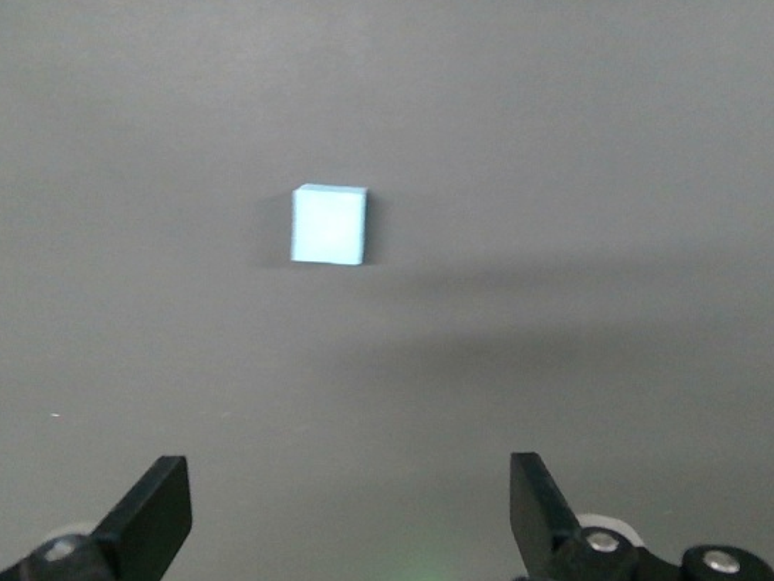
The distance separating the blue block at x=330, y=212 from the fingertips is 13.2 in.
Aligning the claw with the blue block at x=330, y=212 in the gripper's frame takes 1.5 in to the left and 3.7 in up.
